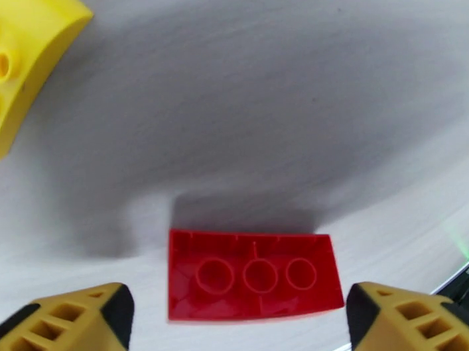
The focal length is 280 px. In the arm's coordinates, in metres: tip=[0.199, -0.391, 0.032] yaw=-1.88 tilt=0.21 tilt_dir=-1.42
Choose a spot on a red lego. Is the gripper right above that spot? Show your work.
Red lego: at (226, 276)
Where the gripper would land: (237, 307)
Gap right in the picture ≈ -0.003 m
Gap up in the picture ≈ 0.013 m
Picture right, in the arm's axes = (cos(yaw), sin(yaw)) = (cos(-1.88), sin(-1.88)) = (-0.304, -0.953)
Picture up, in the arm's axes = (-sin(yaw), cos(yaw)) = (0.953, -0.304)
Move = gap right × picture right + gap up × picture up = -0.003 × (-0.304, -0.953) + 0.013 × (0.953, -0.304) = (0.013, -0.001) m
Goal = tip + move = (0.199, -0.391) + (0.013, -0.001) = (0.212, -0.392) m
Distance to move = √(0.013² + (-0.001)²) = 0.013 m
Lined up (within 0.02 m)? 0.013 < 0.02, so yes
